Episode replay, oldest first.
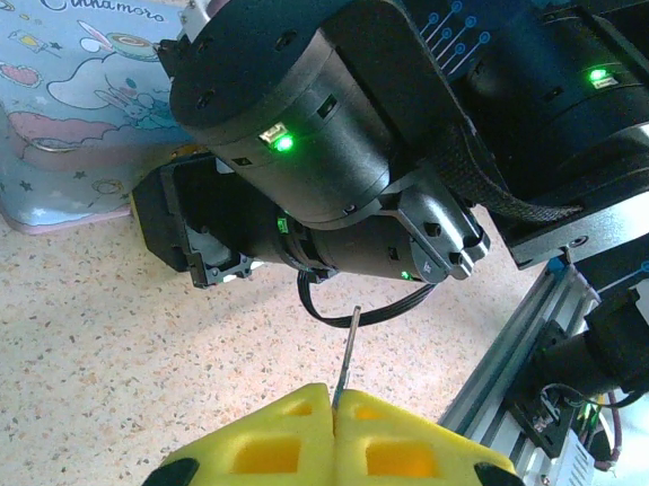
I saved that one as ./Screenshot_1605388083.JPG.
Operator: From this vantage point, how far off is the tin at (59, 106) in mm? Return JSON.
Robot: {"result_mm": 222}
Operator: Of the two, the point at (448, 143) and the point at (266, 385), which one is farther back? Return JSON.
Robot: {"result": "point at (266, 385)"}
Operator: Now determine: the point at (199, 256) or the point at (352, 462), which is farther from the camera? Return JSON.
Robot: {"result": "point at (199, 256)"}
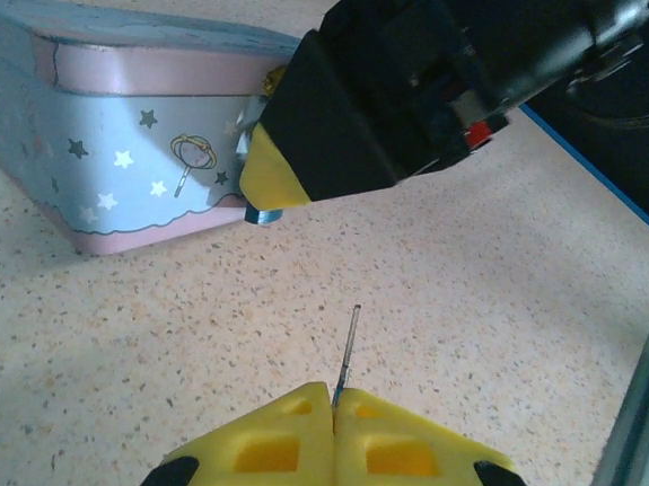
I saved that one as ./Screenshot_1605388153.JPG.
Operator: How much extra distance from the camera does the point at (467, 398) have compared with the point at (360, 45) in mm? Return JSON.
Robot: {"result_mm": 128}
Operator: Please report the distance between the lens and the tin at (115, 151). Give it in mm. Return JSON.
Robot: {"result_mm": 156}
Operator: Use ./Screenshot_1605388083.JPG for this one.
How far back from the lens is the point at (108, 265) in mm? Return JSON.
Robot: {"result_mm": 270}
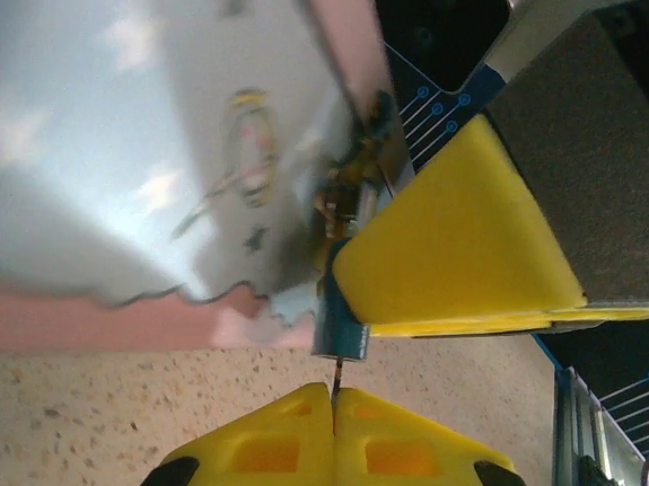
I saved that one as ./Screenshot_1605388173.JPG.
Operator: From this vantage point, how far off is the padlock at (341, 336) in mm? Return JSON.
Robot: {"result_mm": 93}
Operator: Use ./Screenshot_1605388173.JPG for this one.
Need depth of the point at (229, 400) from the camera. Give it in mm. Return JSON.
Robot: {"result_mm": 205}
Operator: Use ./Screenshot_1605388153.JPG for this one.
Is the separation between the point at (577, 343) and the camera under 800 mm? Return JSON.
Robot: {"result": true}
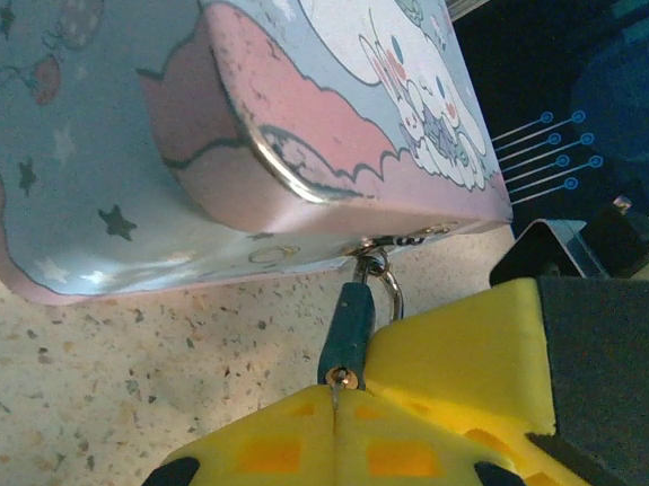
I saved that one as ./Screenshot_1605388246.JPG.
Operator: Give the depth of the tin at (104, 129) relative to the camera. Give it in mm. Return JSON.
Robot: {"result_mm": 71}
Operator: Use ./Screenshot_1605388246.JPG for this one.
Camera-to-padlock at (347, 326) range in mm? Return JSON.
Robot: {"result_mm": 103}
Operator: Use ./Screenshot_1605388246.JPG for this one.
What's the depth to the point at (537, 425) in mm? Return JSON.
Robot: {"result_mm": 71}
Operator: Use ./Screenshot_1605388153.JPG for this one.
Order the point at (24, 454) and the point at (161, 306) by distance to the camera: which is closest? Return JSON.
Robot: {"result": "point at (24, 454)"}
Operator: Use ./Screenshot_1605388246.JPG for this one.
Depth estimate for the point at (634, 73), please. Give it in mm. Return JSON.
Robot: {"result_mm": 606}
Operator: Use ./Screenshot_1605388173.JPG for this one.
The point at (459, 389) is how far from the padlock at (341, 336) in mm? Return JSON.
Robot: {"result_mm": 314}
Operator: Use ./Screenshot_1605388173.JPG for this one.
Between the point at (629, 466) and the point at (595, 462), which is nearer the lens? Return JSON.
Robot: {"result": "point at (595, 462)"}
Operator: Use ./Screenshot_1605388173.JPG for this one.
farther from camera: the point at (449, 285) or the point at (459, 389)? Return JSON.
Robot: {"result": "point at (459, 389)"}
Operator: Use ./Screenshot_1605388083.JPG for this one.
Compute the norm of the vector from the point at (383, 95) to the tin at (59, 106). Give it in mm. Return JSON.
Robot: {"result_mm": 184}
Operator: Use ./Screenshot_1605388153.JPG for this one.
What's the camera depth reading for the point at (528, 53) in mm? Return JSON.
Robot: {"result_mm": 132}
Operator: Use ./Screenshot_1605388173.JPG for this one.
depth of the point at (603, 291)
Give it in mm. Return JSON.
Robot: {"result_mm": 63}
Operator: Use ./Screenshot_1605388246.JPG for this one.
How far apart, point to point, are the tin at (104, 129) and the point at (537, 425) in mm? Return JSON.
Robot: {"result_mm": 85}
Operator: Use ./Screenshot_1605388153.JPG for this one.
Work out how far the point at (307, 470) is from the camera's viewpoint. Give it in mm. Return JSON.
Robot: {"result_mm": 60}
